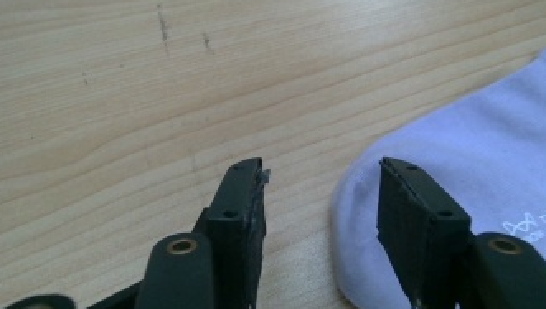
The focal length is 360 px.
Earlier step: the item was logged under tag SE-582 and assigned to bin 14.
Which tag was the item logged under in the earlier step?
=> SE-582
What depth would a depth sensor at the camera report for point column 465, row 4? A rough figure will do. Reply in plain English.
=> It's roughly 20cm from the lens.
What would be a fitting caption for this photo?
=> A black two-fingered gripper hovers at the edge of a soft lavender item on a table.
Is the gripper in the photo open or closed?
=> Open
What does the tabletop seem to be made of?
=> Wood, or a wood-look laminate
